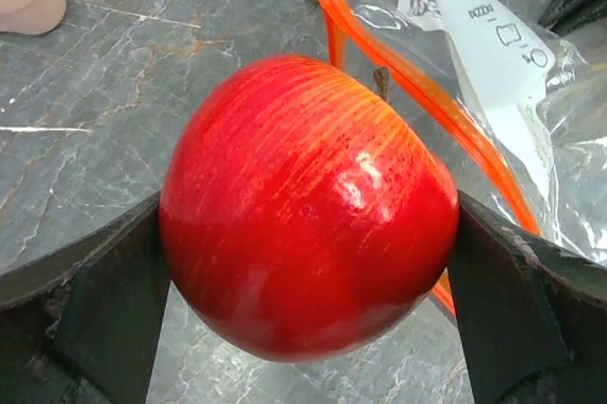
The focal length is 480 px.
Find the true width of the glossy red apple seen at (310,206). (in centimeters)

7.2 centimeters

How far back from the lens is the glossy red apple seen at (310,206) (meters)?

0.103 meters

